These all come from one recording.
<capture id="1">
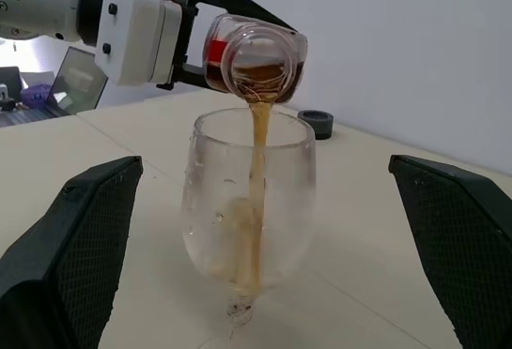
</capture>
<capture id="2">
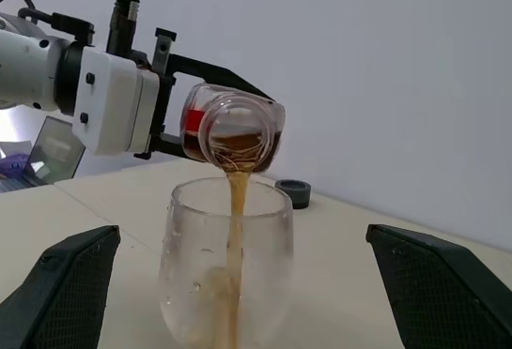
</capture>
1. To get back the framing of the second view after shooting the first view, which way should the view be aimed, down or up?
Up
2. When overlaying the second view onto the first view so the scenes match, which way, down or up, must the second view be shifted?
Up
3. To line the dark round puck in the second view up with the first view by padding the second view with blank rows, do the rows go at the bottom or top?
Bottom
